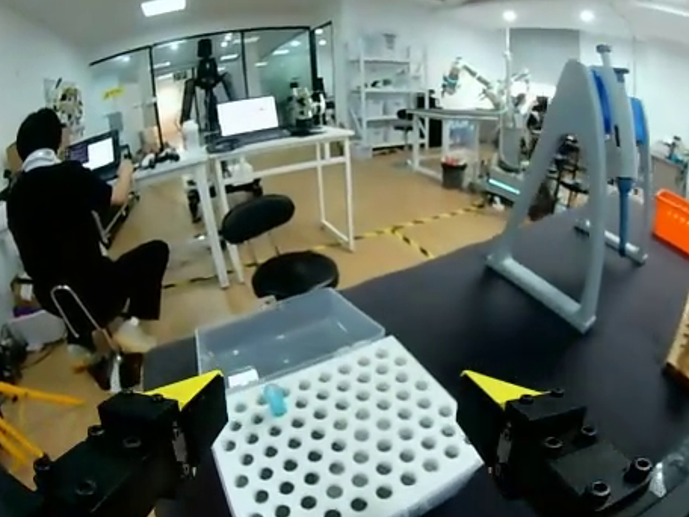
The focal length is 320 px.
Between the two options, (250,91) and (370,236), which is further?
(250,91)

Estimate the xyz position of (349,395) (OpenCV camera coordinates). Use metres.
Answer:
(0.003, 0.077, 0.170)

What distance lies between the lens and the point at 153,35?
11.901 ft

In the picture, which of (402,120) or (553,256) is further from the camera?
(402,120)

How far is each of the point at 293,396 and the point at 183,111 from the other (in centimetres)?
296.7

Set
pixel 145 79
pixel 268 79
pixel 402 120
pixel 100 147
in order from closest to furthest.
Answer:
1. pixel 100 147
2. pixel 402 120
3. pixel 145 79
4. pixel 268 79

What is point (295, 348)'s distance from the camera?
0.26 m

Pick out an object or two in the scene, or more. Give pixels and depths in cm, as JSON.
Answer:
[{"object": "white tip box", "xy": [346, 487], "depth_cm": 12.0}]

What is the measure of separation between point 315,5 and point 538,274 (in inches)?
224.67

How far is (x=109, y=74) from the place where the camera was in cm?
357.9

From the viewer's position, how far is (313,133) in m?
1.68

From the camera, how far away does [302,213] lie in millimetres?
2645

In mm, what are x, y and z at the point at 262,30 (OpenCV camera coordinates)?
(-1425, -3994, 4463)

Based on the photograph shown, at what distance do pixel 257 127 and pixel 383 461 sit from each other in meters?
1.88

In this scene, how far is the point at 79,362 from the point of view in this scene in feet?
3.61

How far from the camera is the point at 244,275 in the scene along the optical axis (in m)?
1.85

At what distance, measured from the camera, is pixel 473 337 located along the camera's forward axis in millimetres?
291

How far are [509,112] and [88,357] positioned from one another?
3.59 meters
